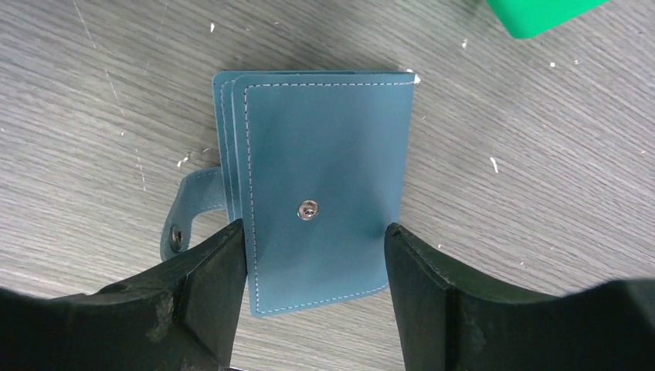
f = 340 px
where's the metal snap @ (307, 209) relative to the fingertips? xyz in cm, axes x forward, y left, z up (-1.8, 0.3, 1.0)
